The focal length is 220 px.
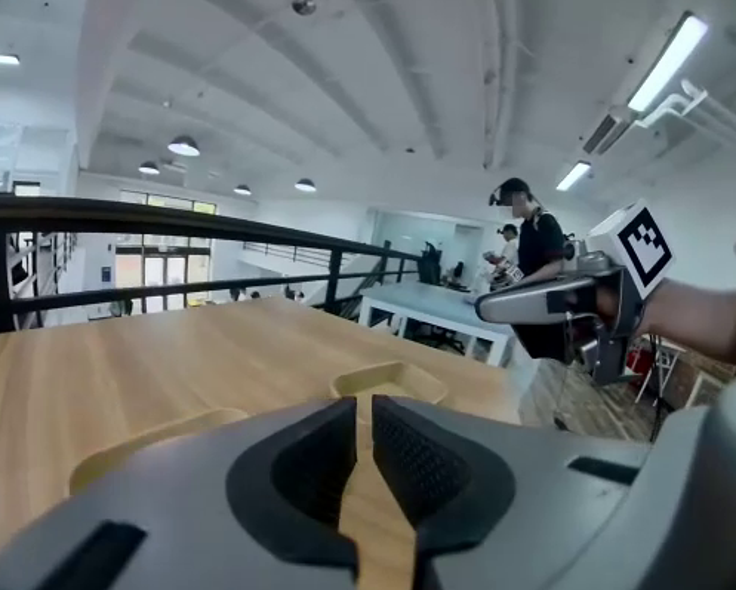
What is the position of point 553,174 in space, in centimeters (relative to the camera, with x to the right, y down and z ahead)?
(406.0, -259.0, 370.5)

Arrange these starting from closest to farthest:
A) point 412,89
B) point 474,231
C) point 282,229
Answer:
point 282,229 → point 412,89 → point 474,231

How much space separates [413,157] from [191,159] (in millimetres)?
6125

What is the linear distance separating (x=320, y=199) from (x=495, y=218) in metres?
4.95

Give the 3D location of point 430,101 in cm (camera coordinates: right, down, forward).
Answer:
(108.8, -331.5, 303.7)

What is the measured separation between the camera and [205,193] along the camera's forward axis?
564.8cm

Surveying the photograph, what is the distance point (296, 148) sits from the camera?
5370 millimetres

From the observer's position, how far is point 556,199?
158.28 inches

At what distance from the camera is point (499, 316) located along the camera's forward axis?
189 millimetres

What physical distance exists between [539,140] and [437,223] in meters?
3.35

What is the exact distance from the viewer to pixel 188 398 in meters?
0.25

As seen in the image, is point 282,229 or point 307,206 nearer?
point 282,229

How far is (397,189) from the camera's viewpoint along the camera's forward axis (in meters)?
5.60

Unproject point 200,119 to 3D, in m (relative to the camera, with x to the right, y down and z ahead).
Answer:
(-3.665, -3.816, 3.389)

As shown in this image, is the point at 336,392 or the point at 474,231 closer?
the point at 336,392

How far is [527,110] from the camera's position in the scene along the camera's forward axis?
92.31 inches

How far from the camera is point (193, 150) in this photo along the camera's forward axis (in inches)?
105.55

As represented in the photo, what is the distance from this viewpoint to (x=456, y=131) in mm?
3707

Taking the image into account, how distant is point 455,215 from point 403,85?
334.3 cm

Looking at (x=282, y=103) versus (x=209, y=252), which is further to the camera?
(x=209, y=252)

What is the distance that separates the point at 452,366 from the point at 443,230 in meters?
6.09

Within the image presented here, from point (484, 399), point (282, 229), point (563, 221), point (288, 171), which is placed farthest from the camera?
point (288, 171)

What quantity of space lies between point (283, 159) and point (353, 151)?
210.2 cm
